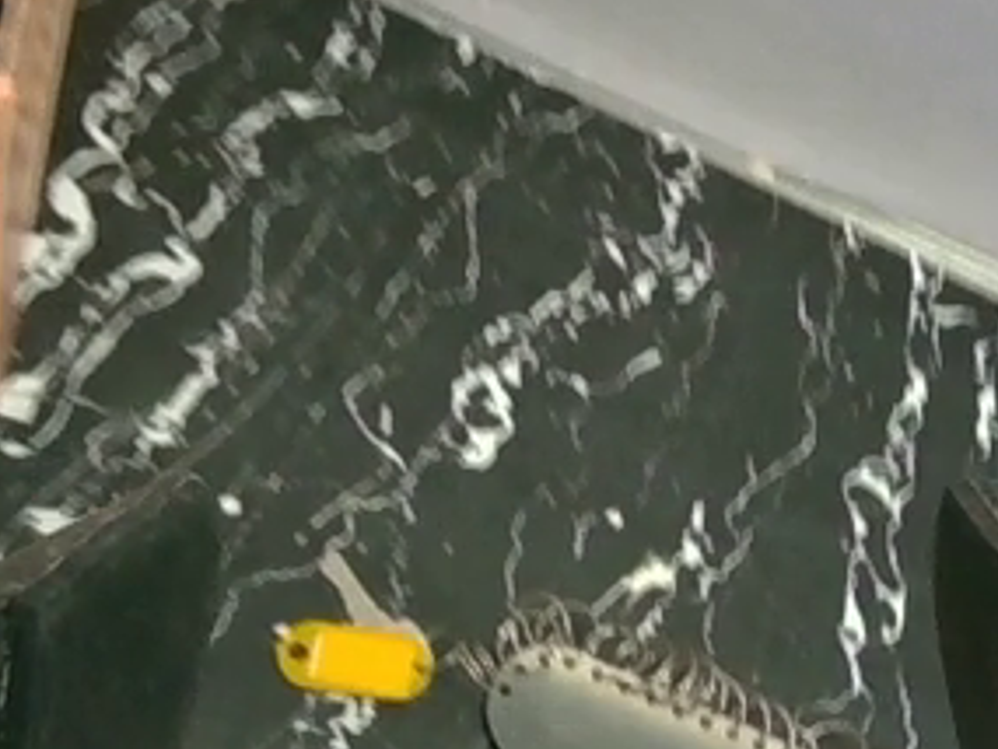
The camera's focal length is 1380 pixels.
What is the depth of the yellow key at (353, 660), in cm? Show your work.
Real span ≈ 5.0 cm
Endpoints: (276, 651), (433, 670)
Span in the image = √((433 - 276)² + (670 - 651)²) = 158 px
Depth = focal length · real span / span in the image = 1380 · 5.0 / 158 = 43.7 cm
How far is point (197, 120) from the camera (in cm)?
55.2
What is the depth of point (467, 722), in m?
0.447
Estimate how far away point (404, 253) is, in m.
0.546
